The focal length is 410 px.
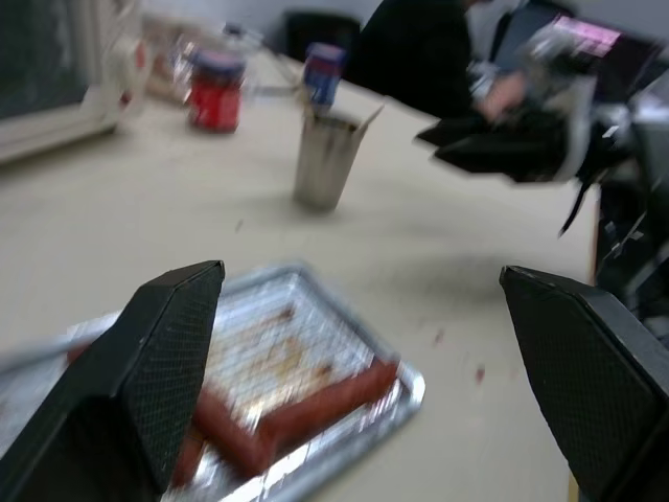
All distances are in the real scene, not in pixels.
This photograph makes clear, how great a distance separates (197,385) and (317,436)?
0.148 meters

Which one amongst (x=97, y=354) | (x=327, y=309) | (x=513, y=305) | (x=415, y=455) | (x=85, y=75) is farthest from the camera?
(x=85, y=75)

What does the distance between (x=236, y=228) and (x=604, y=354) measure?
0.313 m

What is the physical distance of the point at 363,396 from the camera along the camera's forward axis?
0.773ft

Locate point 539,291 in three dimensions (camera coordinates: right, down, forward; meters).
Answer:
(0.043, 0.008, 0.086)

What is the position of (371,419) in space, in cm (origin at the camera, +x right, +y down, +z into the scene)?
(2.0, 9.1, 22.3)

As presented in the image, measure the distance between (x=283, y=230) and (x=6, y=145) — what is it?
226 millimetres

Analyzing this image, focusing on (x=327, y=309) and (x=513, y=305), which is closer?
(x=513, y=305)

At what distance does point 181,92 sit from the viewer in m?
0.546

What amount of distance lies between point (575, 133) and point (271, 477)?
306 millimetres

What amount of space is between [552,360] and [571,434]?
0.013m

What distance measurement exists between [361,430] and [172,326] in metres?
0.169

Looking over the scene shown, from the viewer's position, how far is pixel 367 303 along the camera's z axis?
31.3 cm

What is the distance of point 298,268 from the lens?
320mm

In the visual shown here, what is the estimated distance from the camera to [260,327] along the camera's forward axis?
26.1 centimetres

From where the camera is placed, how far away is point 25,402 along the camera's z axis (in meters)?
0.185

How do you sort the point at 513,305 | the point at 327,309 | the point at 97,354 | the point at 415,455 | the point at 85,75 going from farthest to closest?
1. the point at 85,75
2. the point at 327,309
3. the point at 415,455
4. the point at 513,305
5. the point at 97,354

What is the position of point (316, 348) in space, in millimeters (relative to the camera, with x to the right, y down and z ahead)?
(-12, 60, 260)

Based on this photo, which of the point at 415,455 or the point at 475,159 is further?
the point at 475,159

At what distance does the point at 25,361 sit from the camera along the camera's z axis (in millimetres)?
201

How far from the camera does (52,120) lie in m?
0.350

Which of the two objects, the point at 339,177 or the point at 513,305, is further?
the point at 339,177

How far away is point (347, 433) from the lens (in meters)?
0.211
